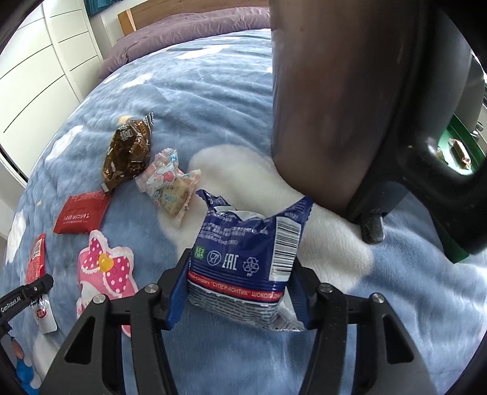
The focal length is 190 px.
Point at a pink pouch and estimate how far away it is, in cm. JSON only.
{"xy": [105, 269], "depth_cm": 11.7}
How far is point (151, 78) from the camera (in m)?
0.337
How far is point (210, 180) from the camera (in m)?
0.150
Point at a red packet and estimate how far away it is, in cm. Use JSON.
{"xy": [82, 214], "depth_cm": 14.1}
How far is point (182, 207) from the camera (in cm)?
14.0
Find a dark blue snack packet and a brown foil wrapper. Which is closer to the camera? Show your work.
Dark blue snack packet: at (244, 252), depth ≈ 8.4 cm
Brown foil wrapper: at (127, 158), depth ≈ 15.6 cm
Depths: 8.4 < 15.6
Answer: dark blue snack packet
